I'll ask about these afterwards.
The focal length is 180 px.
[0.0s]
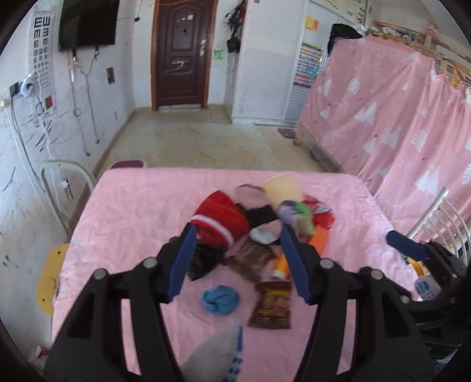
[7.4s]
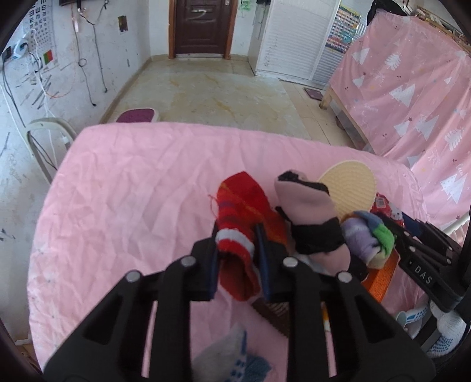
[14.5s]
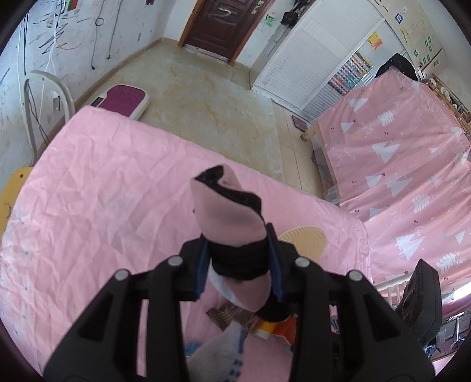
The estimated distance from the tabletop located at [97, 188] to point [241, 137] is 143.1 centimetres.
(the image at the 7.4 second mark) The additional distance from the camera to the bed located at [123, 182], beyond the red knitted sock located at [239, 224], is 4.2 centimetres.
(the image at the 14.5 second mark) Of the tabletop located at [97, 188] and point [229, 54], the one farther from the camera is point [229, 54].
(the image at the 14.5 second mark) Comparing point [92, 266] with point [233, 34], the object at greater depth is point [233, 34].
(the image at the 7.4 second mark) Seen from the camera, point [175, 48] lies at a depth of 193.2 centimetres.
